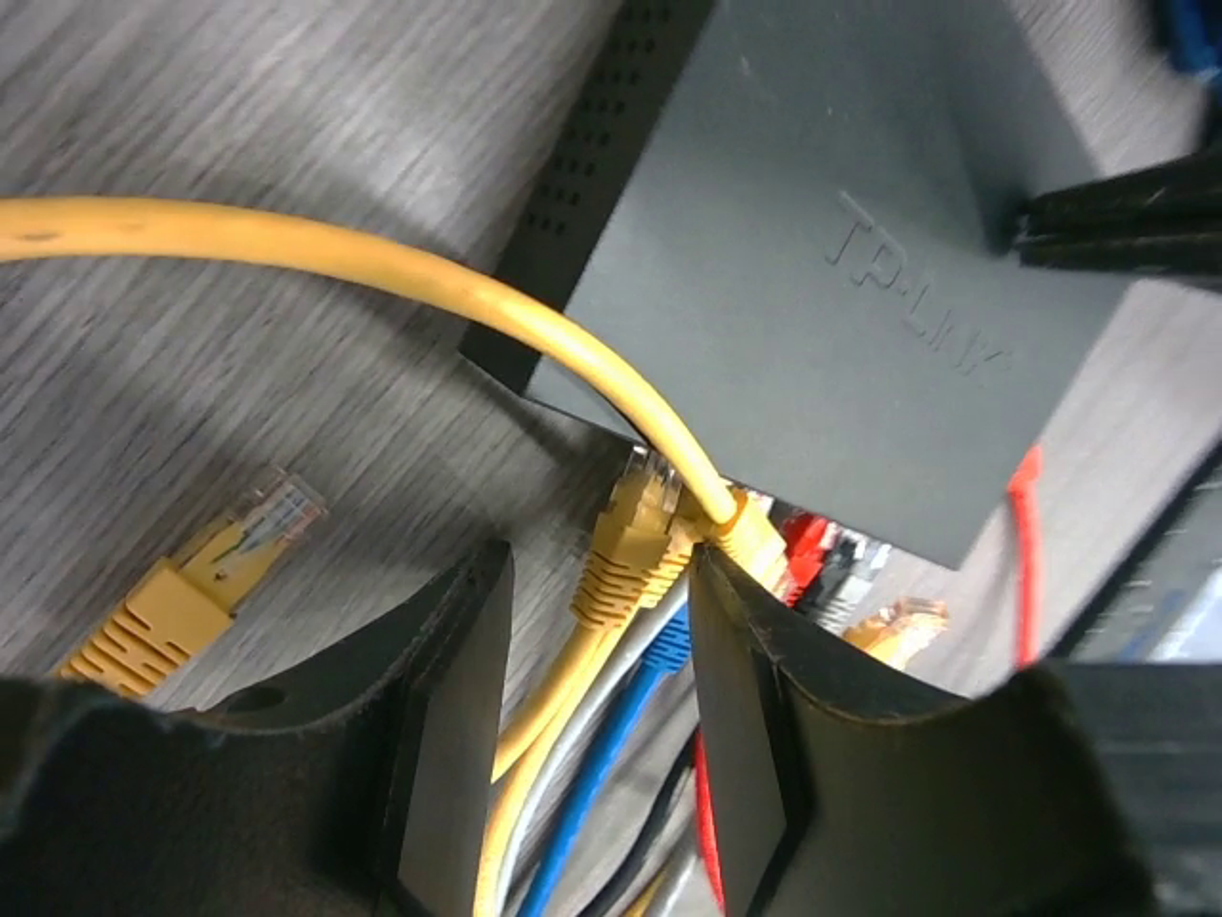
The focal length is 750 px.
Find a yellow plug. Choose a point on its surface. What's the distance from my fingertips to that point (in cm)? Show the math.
Where the fingertips would meet: at (595, 554), depth ≈ 14.9 cm
Yellow plug: at (176, 612), depth ≈ 10.7 cm
Ahead = object depth − fingertip depth = 10.7 − 14.9 = -4.2 cm
Right of the fingertips ≈ -6.0 cm
Down from the fingertips ≈ 0.3 cm
Straight-line distance = √(ahead² + right² + down²) = √((-4.2)² + (-6.0)² + 0.3²) = 7.3 cm
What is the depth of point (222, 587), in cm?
11.1
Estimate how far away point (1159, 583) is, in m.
0.407
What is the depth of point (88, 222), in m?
0.083
